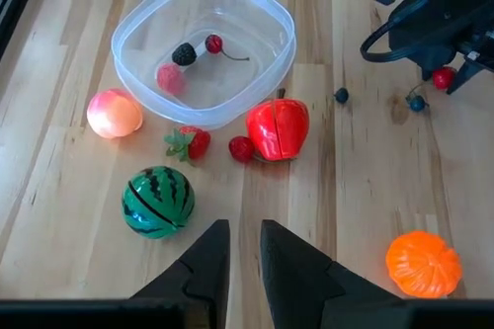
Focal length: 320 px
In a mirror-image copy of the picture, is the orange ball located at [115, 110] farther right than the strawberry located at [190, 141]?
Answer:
yes
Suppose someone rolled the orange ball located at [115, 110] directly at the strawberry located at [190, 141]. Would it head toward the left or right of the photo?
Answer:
right
